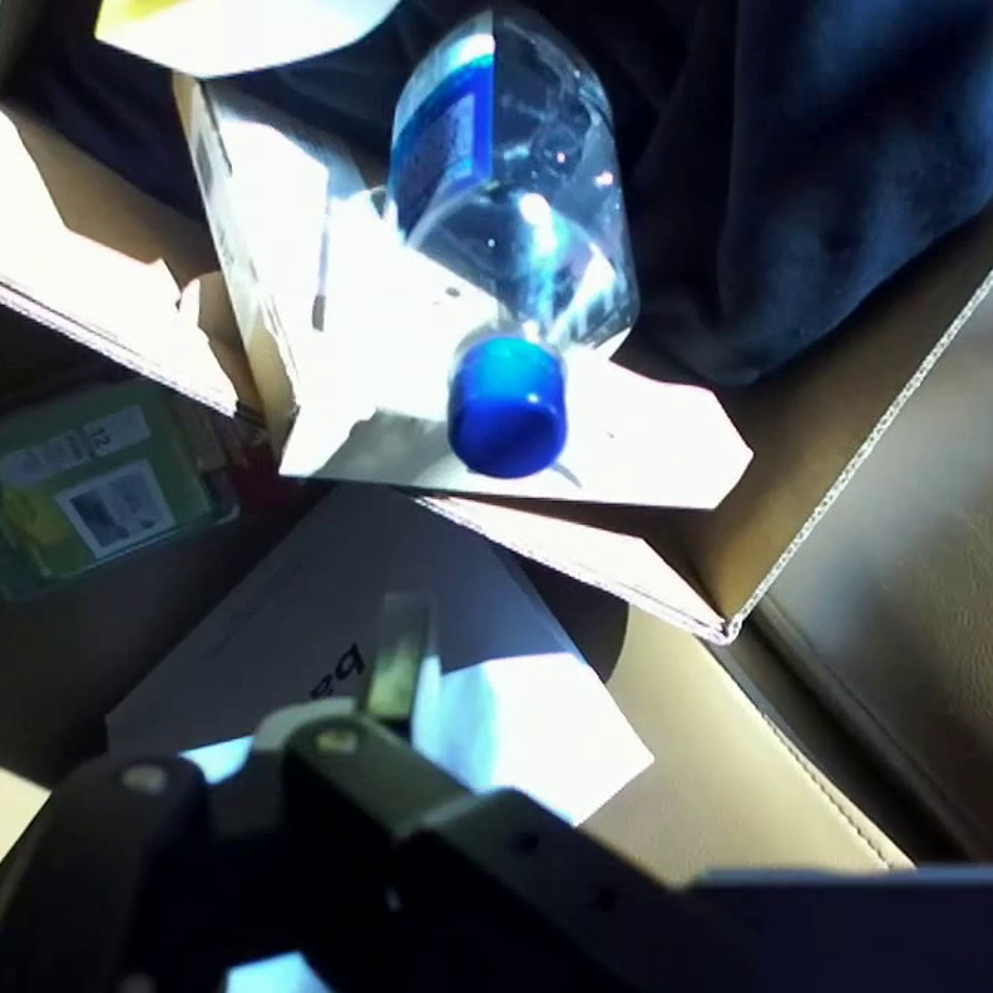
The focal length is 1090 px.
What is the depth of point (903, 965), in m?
0.086
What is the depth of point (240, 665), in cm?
55.2
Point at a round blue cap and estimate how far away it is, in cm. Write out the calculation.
Position in the image: (510, 384)
Edge pixels: (507, 338), (507, 477)
Size in the image = 477 - 338 = 139 px
True size: about 3.4 cm
Distance = focal length * true size / size in the image = 1090 * 3.4 / 139 = 26.7 cm
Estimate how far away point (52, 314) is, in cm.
30.0
